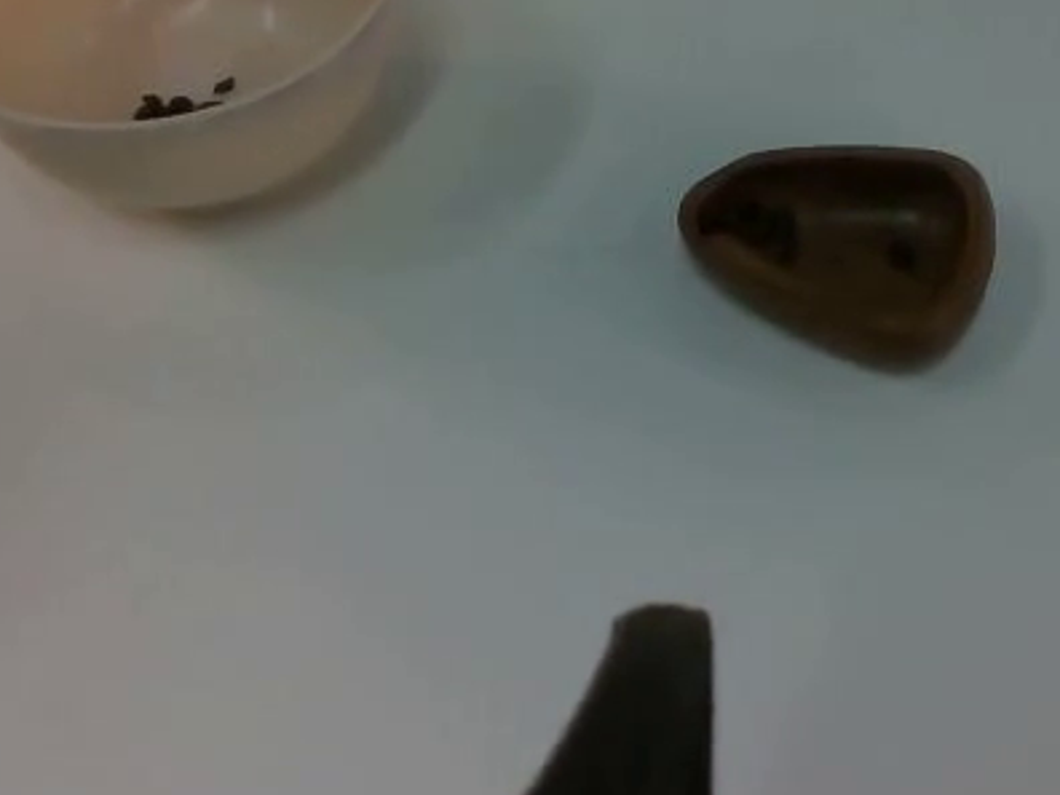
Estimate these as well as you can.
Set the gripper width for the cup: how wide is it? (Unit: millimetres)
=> 63mm
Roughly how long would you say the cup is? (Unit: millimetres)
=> 90mm
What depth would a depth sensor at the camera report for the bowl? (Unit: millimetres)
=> 561mm
